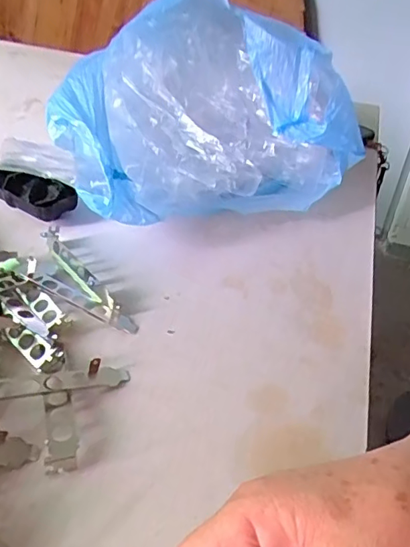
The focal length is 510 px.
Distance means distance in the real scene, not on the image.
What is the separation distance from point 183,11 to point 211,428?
18.16 inches

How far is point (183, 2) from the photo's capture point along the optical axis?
56.2 centimetres

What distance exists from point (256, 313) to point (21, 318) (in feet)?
0.633

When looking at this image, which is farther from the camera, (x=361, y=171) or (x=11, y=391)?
(x=361, y=171)

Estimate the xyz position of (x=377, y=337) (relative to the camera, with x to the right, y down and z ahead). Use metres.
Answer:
(0.493, 0.184, 1.444)

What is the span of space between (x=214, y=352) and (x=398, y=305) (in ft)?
4.249

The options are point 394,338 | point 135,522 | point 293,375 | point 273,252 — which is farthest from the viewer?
point 394,338

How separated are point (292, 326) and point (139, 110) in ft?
0.911

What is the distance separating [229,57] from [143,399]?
39.0 cm

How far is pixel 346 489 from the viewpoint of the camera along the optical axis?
0.705 ft

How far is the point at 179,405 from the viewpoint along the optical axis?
1.172ft

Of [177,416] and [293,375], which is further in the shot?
[293,375]

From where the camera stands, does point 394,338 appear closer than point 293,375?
No

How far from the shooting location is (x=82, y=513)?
296 mm

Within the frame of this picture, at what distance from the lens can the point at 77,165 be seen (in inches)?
19.30

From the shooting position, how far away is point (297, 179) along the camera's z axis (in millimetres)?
585

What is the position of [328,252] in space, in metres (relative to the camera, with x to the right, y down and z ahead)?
(0.127, -0.021, 0.520)

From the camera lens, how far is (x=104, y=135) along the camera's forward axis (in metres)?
0.468

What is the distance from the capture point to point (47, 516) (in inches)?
11.58

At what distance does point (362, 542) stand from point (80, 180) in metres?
0.394

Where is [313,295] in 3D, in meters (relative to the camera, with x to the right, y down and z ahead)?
(0.100, 0.020, 0.468)

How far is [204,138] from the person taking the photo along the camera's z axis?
512mm

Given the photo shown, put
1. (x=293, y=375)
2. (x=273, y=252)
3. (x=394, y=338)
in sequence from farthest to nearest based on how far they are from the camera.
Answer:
(x=394, y=338), (x=273, y=252), (x=293, y=375)
